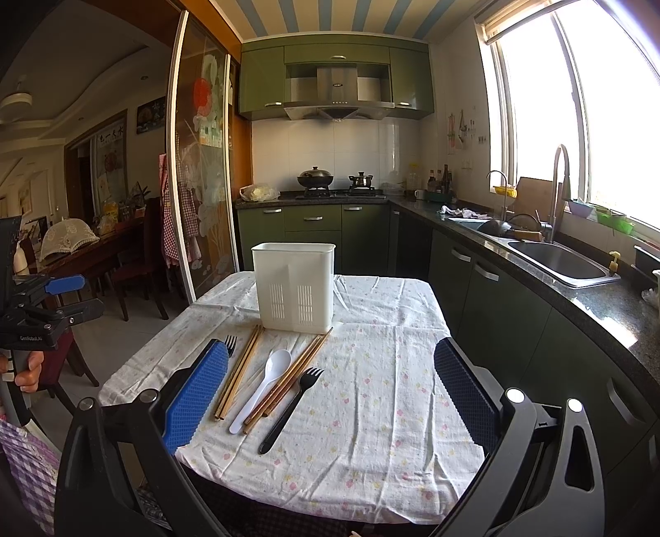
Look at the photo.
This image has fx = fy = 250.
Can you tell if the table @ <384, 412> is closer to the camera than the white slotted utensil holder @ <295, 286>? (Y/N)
Y
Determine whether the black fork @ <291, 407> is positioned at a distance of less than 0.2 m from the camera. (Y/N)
N
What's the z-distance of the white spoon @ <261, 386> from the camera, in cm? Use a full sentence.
Relative to the camera, the white spoon @ <261, 386> sits at a depth of 33.7 cm.
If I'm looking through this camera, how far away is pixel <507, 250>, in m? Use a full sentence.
The depth of pixel <507, 250> is 0.681 m.
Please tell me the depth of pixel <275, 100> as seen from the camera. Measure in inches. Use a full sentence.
Seen from the camera, pixel <275, 100> lies at a depth of 71.5 in.
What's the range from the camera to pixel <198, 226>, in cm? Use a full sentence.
Pixel <198, 226> has a depth from the camera of 143.3 cm.
